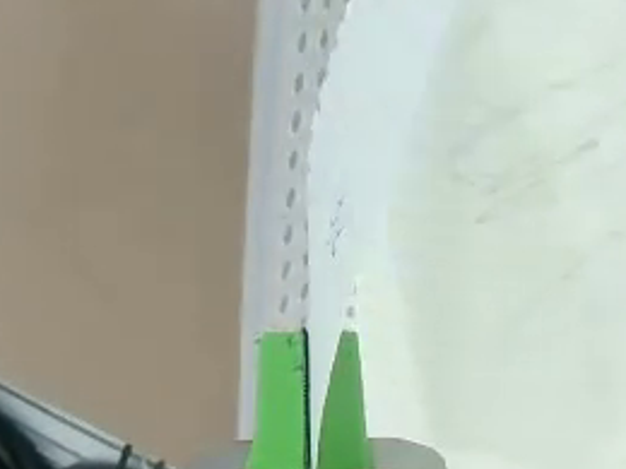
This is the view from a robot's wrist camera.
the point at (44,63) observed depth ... 38.2 cm
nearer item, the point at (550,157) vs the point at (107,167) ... The point at (550,157)
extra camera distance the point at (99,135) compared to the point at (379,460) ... 25.5 cm
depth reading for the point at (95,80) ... 37.0 cm
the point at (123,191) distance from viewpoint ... 38.0 cm
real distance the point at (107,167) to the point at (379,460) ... 28.4 cm
